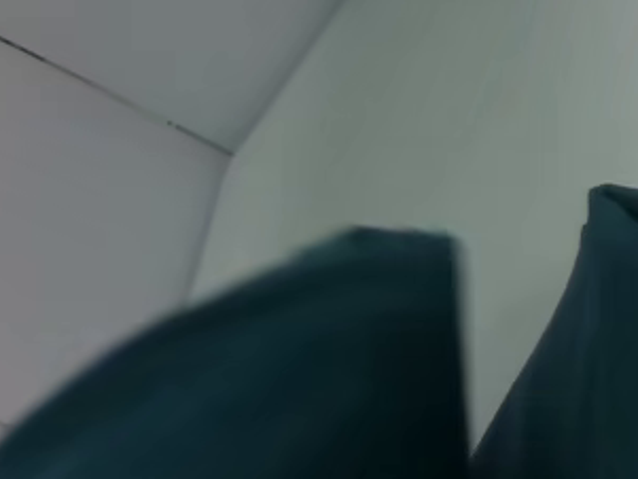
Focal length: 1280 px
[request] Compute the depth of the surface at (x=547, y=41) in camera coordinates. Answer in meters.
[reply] About 0.655m from the camera.
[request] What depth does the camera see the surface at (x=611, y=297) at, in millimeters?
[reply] Approximately 400mm.
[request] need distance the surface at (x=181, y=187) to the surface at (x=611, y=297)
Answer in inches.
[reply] 36.4in
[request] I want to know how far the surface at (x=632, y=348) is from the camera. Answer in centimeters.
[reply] Looks like 38.6cm.
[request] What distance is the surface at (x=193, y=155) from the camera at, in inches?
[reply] Roughly 51.8in.
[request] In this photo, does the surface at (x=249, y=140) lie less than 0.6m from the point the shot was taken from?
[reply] no
